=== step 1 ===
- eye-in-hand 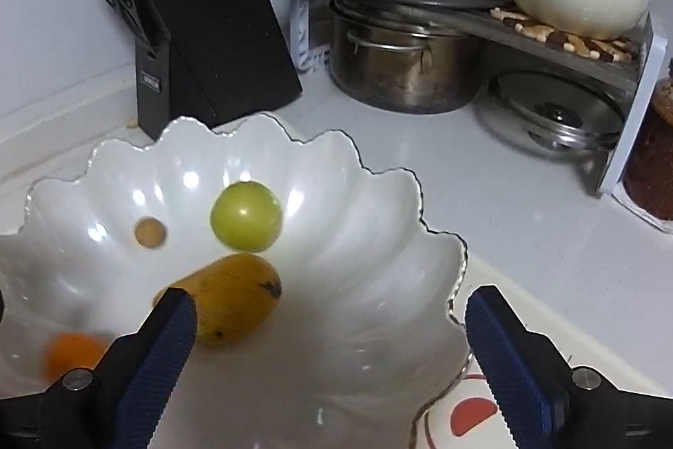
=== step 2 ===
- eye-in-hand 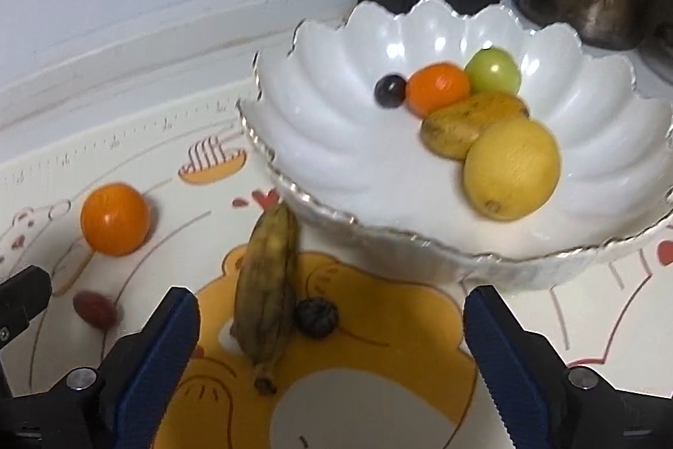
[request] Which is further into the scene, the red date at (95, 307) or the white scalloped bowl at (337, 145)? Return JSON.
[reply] {"result": "white scalloped bowl"}
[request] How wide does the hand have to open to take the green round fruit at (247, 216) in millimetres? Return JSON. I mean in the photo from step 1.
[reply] {"result_mm": 47}
